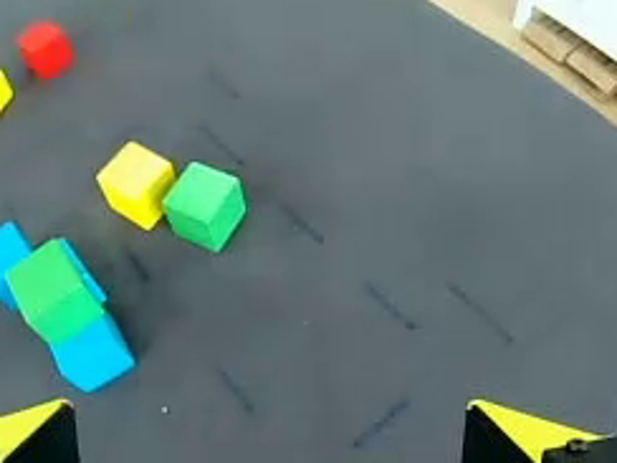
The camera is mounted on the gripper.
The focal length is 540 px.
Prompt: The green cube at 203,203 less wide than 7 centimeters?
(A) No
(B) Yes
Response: B

